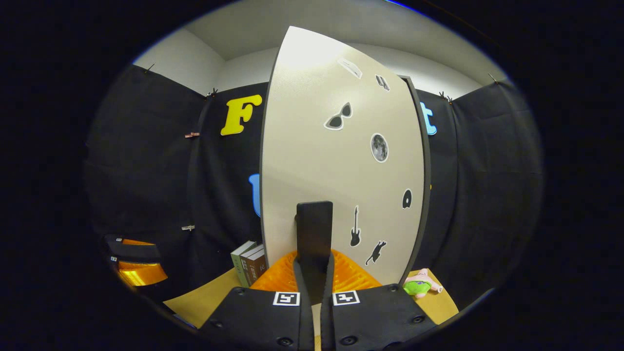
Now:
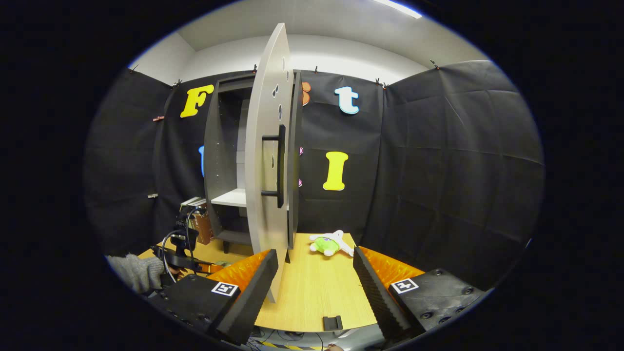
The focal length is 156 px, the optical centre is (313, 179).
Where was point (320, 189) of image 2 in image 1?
hidden
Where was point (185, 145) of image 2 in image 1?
[228, 169]
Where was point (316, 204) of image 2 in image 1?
hidden
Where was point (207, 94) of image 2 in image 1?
[255, 107]
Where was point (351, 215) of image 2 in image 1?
[426, 250]
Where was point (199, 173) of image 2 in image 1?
[252, 206]
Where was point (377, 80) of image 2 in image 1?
[442, 93]
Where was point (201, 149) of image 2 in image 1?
[253, 177]
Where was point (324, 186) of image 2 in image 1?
hidden
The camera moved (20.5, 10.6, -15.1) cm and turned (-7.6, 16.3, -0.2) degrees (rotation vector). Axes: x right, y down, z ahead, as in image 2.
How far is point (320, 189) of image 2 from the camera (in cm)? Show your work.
In image 1: hidden, so can't triangulate
Estimated depth: about 102.6 cm
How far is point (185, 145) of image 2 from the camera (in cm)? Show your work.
In image 1: (228, 169)
Lens distortion: too large to triangulate
Estimated depth: about 76.8 cm
